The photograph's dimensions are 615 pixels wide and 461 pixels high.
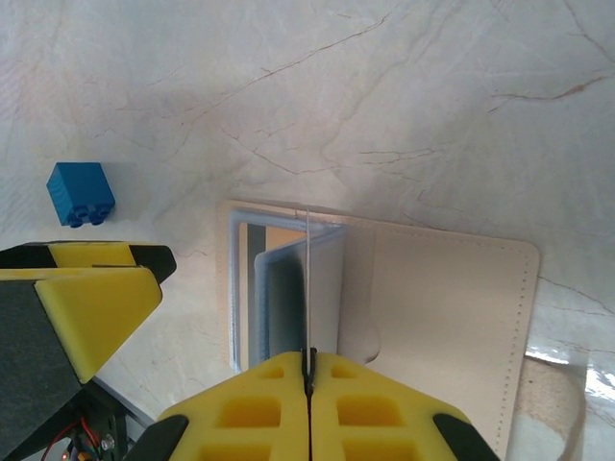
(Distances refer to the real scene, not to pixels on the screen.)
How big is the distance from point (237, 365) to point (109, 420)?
0.204 m

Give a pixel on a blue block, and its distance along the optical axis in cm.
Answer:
(79, 191), 28.1 cm

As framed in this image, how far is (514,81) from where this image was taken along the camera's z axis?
12.3cm

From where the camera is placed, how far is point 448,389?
0.149m

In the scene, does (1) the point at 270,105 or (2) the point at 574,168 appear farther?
(1) the point at 270,105

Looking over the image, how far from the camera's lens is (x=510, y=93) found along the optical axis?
124mm

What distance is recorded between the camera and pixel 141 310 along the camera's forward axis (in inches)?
5.40

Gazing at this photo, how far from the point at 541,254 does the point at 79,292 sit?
152 millimetres

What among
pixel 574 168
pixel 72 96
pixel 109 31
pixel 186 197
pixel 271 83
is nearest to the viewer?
pixel 574 168

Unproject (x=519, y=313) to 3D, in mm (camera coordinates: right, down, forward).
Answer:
(75, 28, 130)

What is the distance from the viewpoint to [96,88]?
292mm

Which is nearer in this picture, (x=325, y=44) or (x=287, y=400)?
(x=287, y=400)

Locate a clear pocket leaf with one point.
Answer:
(325,280)

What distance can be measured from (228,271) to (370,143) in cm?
11.7

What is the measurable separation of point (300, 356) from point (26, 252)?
0.585 feet

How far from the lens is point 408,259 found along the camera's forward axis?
15.3 cm

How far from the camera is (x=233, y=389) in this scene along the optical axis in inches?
2.84

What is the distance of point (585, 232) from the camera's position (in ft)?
0.384

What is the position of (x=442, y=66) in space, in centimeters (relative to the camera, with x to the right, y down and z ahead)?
(5.1, -6.0, 13.6)
